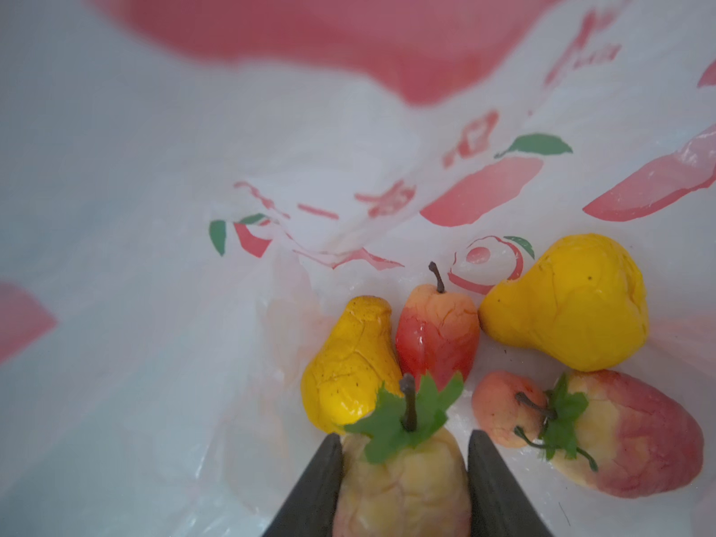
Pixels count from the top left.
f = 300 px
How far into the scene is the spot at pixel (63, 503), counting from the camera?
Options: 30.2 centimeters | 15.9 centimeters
30.2 centimeters
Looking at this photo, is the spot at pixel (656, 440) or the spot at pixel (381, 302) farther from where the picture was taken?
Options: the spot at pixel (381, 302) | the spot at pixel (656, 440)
the spot at pixel (381, 302)
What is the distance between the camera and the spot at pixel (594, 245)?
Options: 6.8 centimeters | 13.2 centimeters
13.2 centimeters
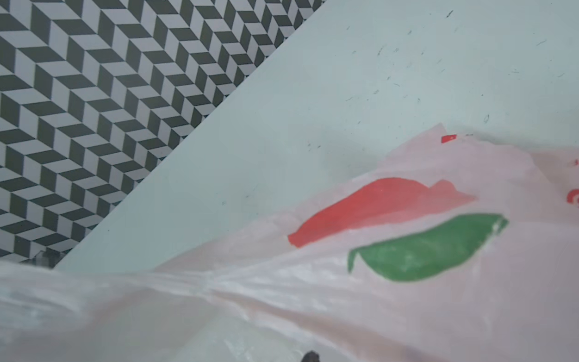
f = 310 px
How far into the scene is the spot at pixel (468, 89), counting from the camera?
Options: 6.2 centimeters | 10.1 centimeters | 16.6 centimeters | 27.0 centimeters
27.0 centimeters
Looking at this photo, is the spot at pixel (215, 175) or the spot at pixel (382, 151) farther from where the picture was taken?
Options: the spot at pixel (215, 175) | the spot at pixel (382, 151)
the spot at pixel (215, 175)
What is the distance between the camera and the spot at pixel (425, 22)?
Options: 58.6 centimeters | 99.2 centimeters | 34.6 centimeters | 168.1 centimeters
34.6 centimeters
